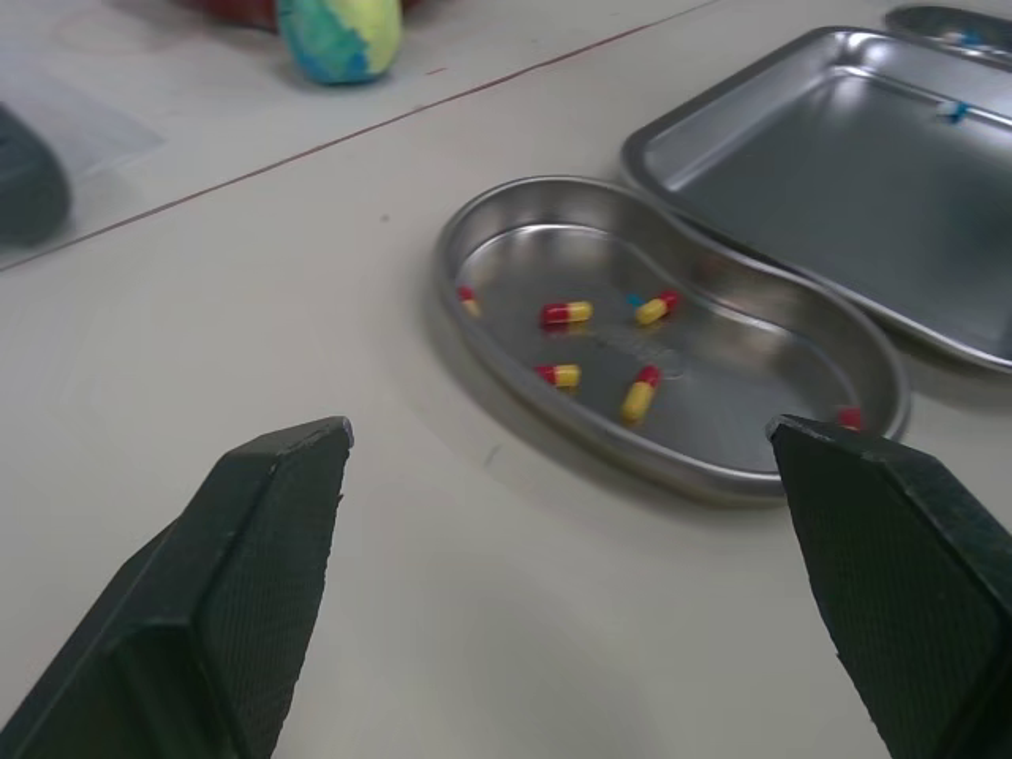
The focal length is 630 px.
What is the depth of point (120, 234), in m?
0.26
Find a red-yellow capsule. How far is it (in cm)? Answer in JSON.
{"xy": [571, 312], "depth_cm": 24.3}
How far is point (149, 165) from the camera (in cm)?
29.7
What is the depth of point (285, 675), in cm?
7.4
